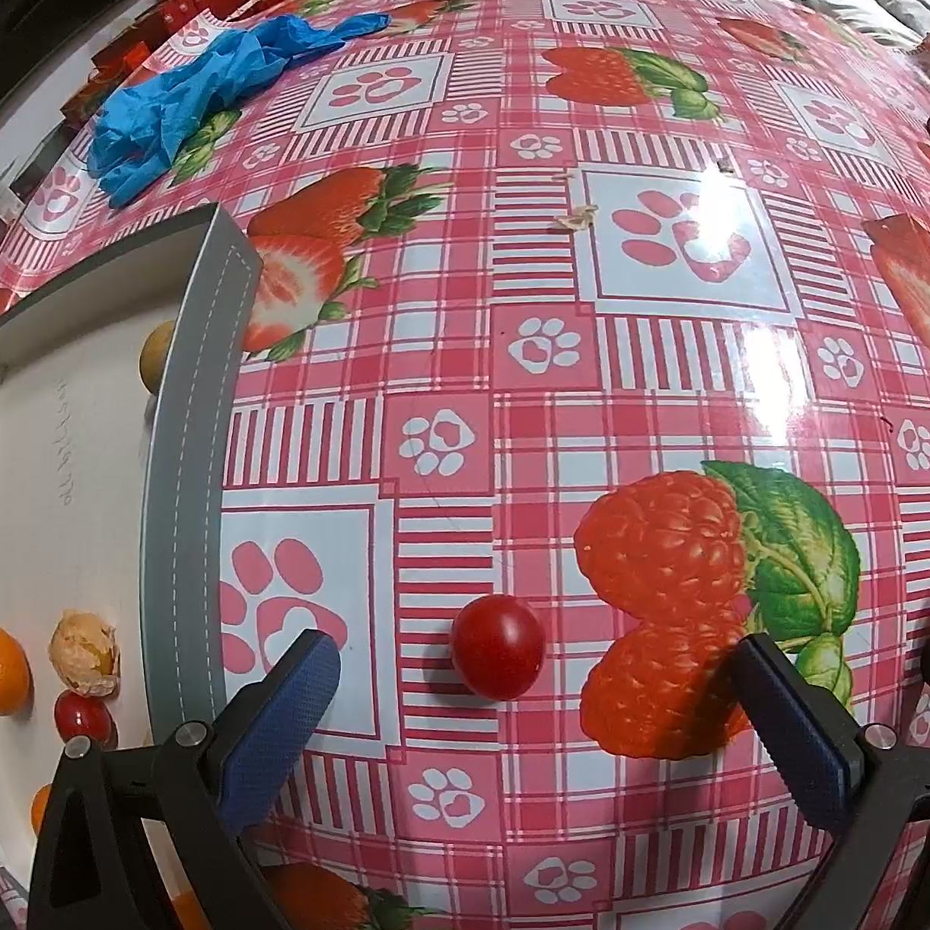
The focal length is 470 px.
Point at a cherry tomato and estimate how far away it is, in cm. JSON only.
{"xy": [497, 637], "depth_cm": 9.4}
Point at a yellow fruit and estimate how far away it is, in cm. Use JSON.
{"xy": [154, 351], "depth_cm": 10.0}
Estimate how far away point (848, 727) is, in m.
0.063
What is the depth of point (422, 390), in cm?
12.4
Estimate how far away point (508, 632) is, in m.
0.095
